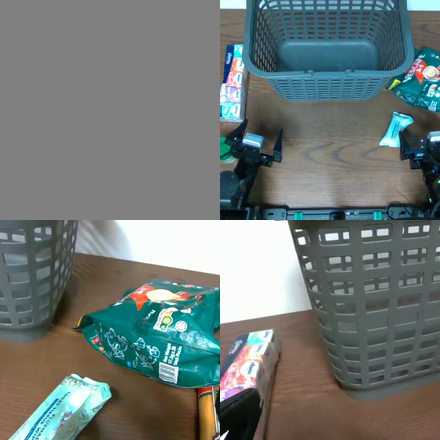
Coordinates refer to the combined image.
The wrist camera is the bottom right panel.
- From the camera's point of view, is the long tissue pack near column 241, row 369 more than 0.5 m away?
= No
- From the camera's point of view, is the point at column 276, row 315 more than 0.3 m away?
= Yes
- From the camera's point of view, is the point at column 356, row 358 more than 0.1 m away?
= Yes
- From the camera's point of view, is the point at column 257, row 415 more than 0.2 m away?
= No
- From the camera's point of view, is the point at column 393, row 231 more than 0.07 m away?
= Yes
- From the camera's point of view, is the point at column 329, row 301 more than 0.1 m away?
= Yes
